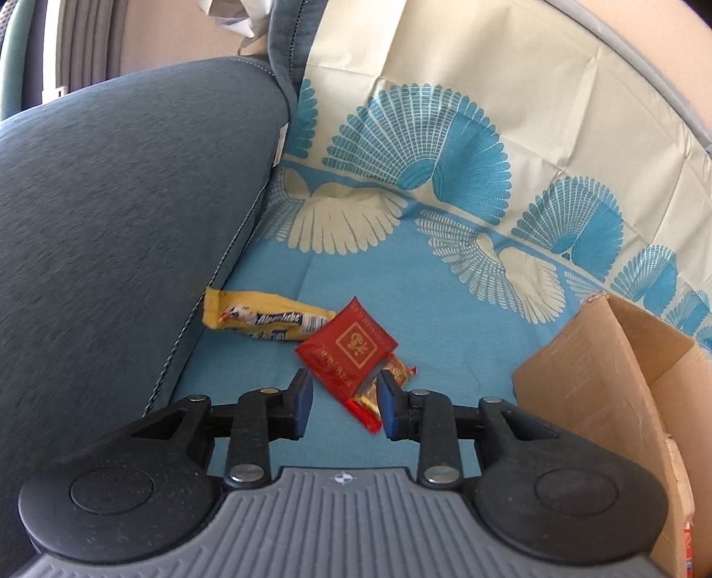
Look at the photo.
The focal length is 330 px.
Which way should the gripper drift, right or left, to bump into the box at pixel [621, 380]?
Right
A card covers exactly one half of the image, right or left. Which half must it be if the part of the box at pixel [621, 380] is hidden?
Right
